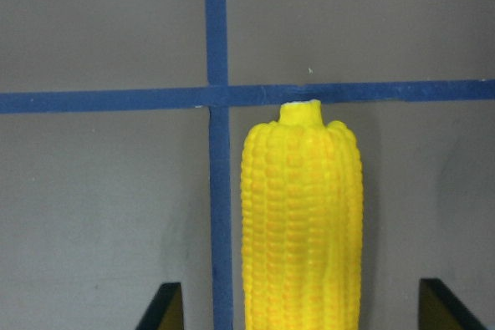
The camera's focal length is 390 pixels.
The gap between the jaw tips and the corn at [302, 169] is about 2.0 in.
